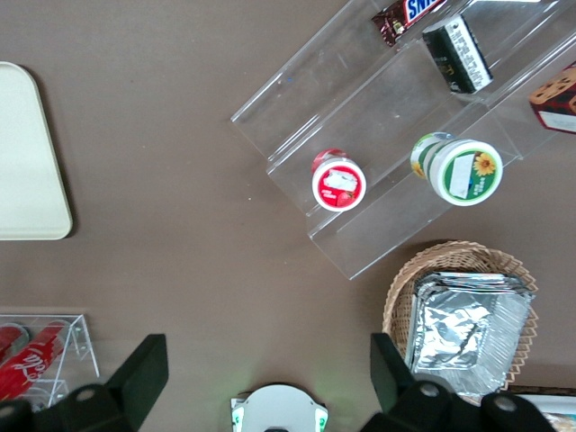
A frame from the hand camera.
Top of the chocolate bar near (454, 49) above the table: 5.7 inches
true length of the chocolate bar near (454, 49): 3.0 inches
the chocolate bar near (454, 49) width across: 1.7 inches
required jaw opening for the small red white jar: 2.1 inches
